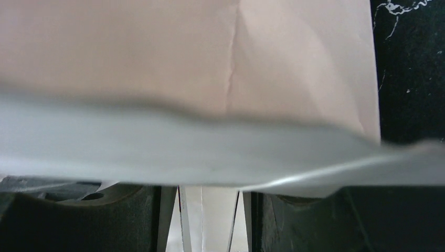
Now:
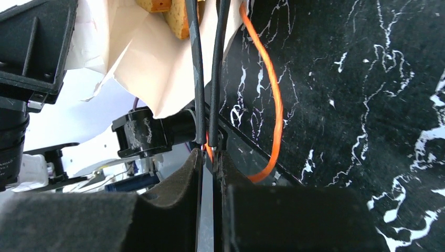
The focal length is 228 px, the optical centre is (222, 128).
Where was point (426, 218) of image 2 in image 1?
out of view
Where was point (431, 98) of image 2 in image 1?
out of view
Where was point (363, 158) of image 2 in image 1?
out of view
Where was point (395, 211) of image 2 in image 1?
out of view
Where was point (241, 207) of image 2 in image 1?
on the gripper
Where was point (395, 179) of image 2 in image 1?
out of view
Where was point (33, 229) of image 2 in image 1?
on the gripper
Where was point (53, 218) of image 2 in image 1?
on the gripper
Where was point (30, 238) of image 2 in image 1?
on the gripper
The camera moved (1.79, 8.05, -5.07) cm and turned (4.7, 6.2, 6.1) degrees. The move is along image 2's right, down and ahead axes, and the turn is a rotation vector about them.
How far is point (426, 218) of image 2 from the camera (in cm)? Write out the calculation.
Match in image 1: out of view, so can't triangulate
Depth by eye ≈ 15.6 cm
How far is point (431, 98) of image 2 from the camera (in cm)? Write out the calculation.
Match in image 1: out of view, so can't triangulate
Depth by eye ≈ 14.1 cm
